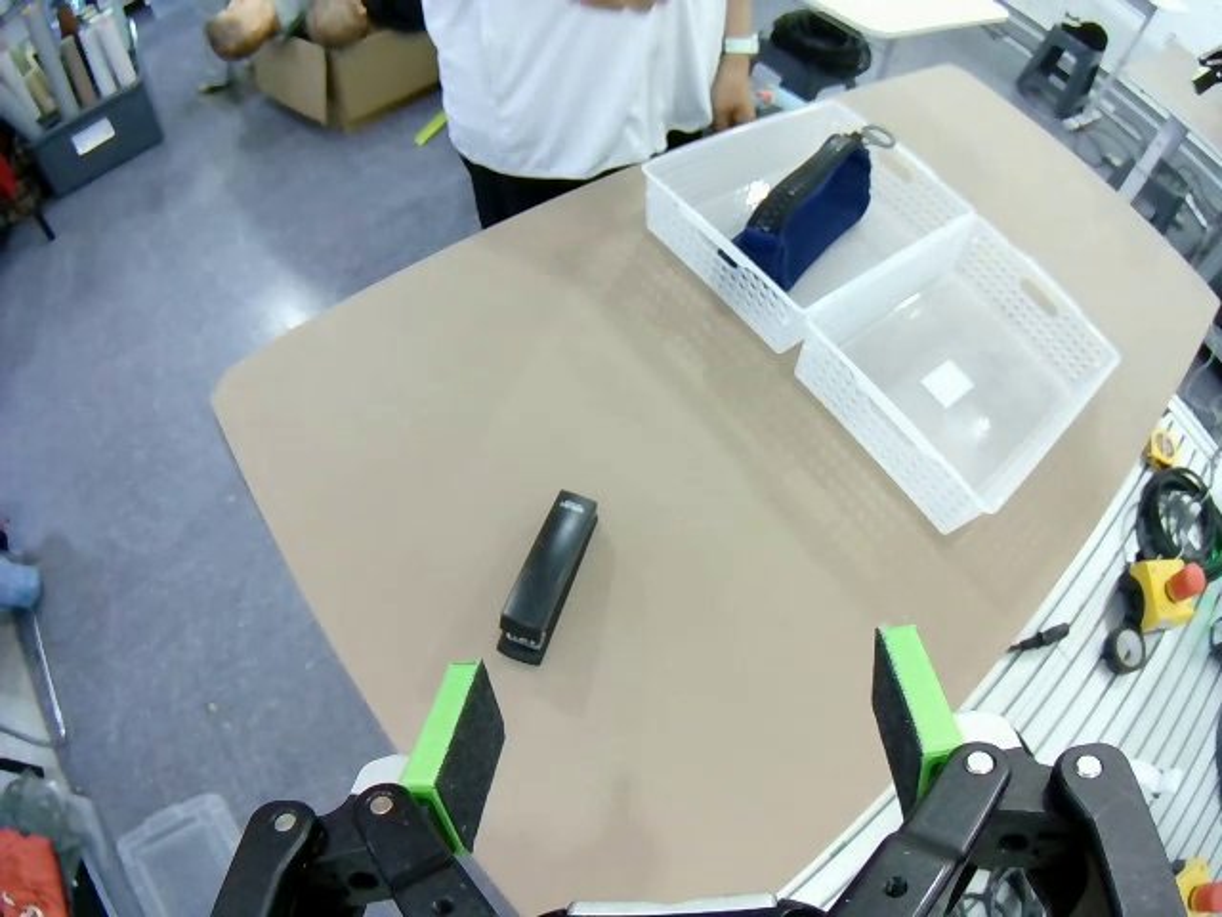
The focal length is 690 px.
> If the black stapler and the navy zippered pouch traded places, would the navy zippered pouch end up to the right or left of the black stapler?
a) left
b) right
a
> If I poke the navy zippered pouch on its right side, will it slide toward the centre of the photo?
a) no
b) yes
b
> To drag a selection box from the center of the navy zippered pouch to the center of the black stapler in top-origin pixel coordinates, would the y displacement be negative or positive?
a) positive
b) negative
a
> Counting pixel rows from the top of the image, which of the navy zippered pouch or the black stapler has the higher row index?
a) the navy zippered pouch
b) the black stapler
b
